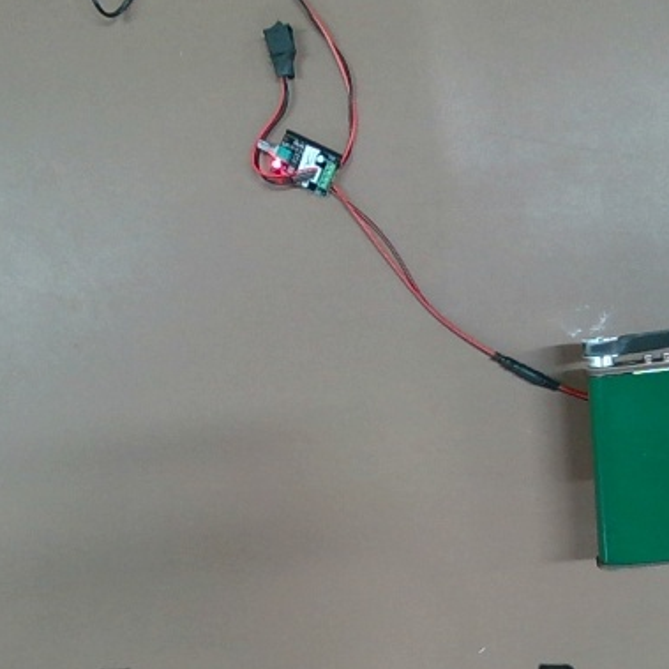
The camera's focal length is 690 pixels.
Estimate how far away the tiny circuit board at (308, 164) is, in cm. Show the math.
Physical size ≈ 5.0 cm
Edge pixels: (275, 149), (333, 176)
Apparent size = √((333 − 275)² + (176 − 149)²) = 64 px
Depth = focal length × physical size ÷ apparent size = 690 × 5.0 ÷ 64 = 53.9 cm
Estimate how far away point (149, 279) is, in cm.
57.3
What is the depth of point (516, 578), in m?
0.607
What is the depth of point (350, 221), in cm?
55.6
